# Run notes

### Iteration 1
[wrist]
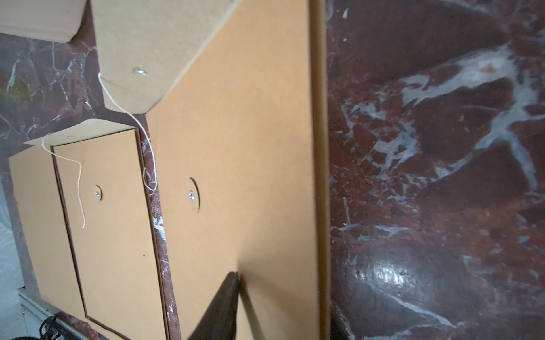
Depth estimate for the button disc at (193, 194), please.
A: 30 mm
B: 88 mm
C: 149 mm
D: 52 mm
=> C
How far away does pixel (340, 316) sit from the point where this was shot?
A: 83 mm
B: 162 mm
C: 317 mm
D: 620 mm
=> B
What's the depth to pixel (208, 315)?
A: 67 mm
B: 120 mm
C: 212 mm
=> A
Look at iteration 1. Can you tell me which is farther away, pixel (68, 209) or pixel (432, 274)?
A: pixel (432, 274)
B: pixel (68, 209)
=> B

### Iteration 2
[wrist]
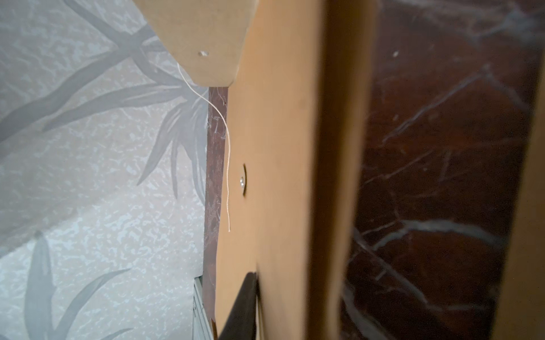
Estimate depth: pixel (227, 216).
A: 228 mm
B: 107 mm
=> A
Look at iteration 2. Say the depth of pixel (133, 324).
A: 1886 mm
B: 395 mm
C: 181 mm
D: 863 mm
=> B

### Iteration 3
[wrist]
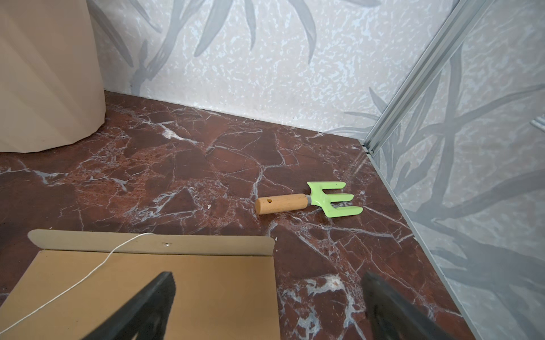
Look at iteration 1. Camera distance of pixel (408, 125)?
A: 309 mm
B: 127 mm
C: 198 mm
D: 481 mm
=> B
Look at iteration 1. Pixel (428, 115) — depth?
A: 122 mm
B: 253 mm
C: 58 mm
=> A
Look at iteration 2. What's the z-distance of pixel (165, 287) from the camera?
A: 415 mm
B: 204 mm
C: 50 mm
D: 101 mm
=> A
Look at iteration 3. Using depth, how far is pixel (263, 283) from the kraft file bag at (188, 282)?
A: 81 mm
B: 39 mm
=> A
